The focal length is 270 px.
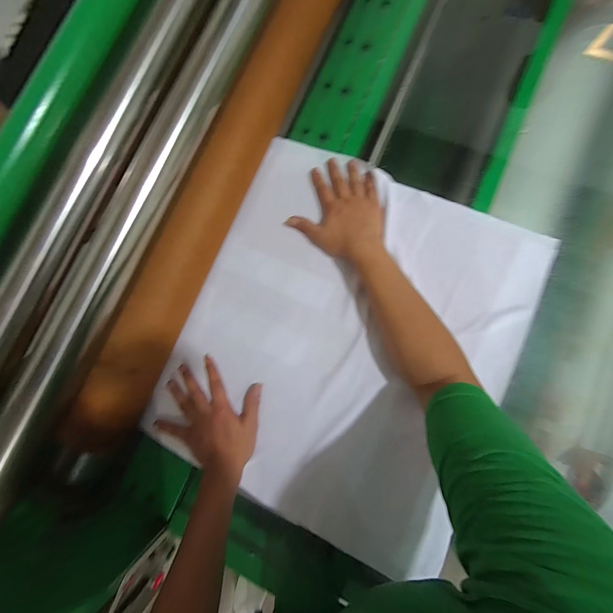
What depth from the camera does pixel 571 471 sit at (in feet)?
2.041

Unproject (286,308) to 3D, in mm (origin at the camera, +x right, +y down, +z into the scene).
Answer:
(-34, 4, 462)

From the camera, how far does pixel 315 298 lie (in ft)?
1.480

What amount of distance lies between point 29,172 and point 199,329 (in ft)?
0.898

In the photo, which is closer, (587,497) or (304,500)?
(304,500)

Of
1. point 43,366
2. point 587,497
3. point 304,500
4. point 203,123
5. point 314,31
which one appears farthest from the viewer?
point 587,497

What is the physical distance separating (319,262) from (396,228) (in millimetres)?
141

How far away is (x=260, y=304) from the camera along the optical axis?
1.528ft

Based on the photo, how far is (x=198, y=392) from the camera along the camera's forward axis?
433 millimetres

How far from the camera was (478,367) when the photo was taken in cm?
41.4

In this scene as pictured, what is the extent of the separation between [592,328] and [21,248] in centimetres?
114.8

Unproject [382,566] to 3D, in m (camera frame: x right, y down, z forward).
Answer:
(0.107, 0.365, 0.377)

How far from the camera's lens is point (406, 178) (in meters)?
1.444

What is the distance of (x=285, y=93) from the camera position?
48.3 cm

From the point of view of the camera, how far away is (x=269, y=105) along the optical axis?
1.522 ft

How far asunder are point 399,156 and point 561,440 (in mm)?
1344

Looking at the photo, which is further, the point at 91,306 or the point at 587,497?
the point at 587,497

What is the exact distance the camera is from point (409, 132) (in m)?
1.336

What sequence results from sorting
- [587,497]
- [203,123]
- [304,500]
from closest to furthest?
[203,123] → [304,500] → [587,497]

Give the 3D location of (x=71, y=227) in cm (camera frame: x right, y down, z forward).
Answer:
(-27.7, -9.3, 31.7)

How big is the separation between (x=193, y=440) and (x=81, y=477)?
0.523ft

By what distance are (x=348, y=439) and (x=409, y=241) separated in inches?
13.16
